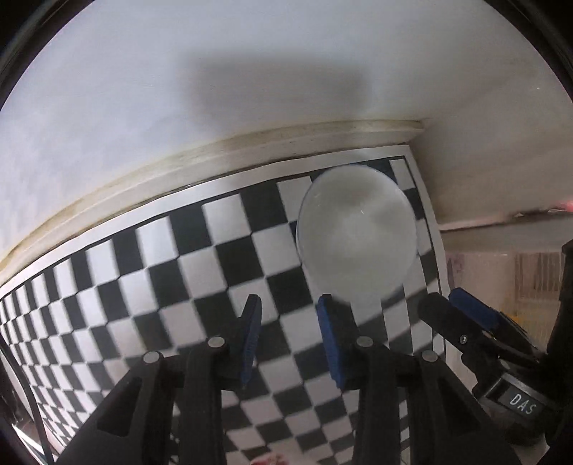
Prompt: Compare the depth of the spot at (148, 136) and the spot at (412, 98). Which is farther?
Response: The spot at (412, 98)

Prompt: What's the straight distance from the checkered table at (160, 272) over to the spot at (148, 136)?
Response: 5.1 inches

Prompt: What depth would a depth sensor at the camera report for the checkered table at (160, 272)?
Response: 7.6 inches

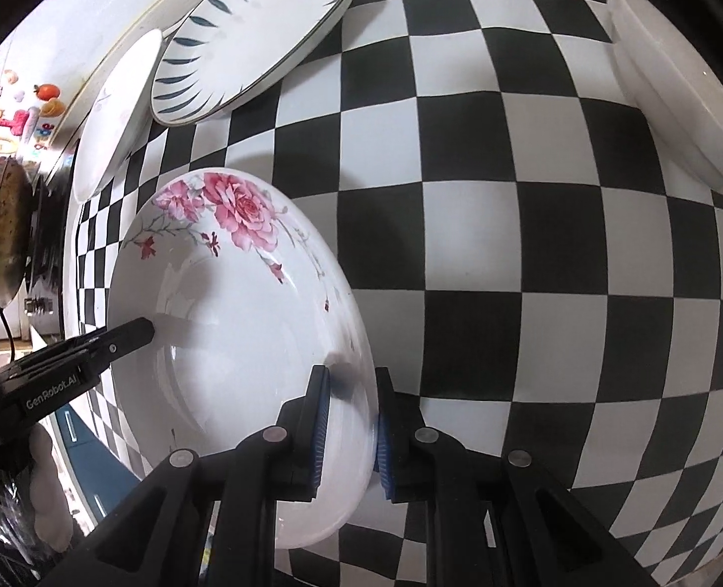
Prompt: Compare the depth of the spot at (382, 149) and the rose-patterned plate at (232, 308). Which is farther?
Response: The rose-patterned plate at (232, 308)

Prompt: What's the straight distance from the rose-patterned plate at (232, 308) over to the spot at (109, 198)?
Response: 9.3 inches

Prompt: What depth would a depth sensor at the camera report for the spot at (109, 198)?
Response: 9.0 inches

